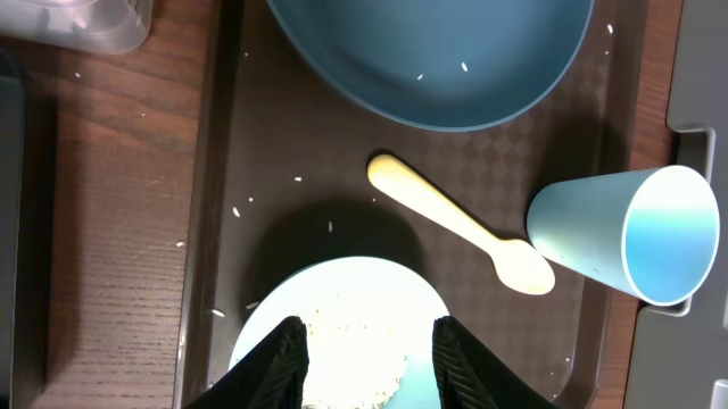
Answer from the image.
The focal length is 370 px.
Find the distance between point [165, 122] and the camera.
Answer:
0.197m.
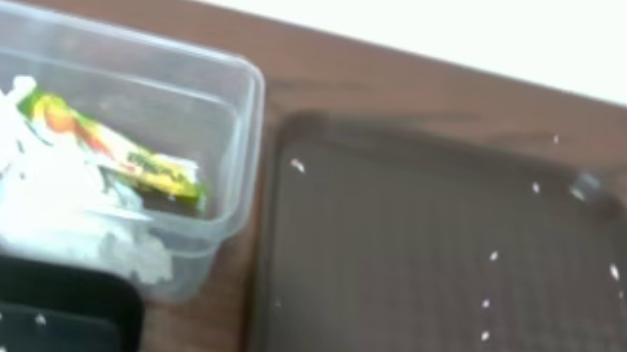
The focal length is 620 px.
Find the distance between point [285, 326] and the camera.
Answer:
0.384m.
